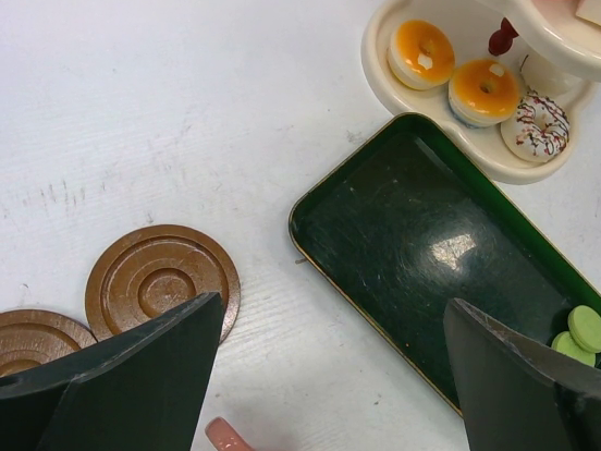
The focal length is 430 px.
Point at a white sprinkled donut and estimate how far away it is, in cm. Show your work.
Position in the image: (536, 134)
Edges: (515, 112), (562, 151)
Apparent size = sqrt((562 - 515)^2 + (151 - 112)^2) = 61 px
Actual size: about 6.2 cm
Distance = focal length * actual size / apparent size = 430 * 6.2 / 61 = 43.7 cm
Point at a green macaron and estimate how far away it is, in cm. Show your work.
Position in the image: (589, 330)
Edges: (576, 307), (599, 352)
Apparent size = sqrt((599 - 576)^2 + (352 - 307)^2) = 51 px
Actual size: about 4.4 cm
Distance = focal length * actual size / apparent size = 430 * 4.4 / 51 = 37.1 cm
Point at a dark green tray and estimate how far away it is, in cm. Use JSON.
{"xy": [407, 229], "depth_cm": 38.9}
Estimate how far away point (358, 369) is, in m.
0.35
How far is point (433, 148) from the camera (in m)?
0.41
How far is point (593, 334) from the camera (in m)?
0.39
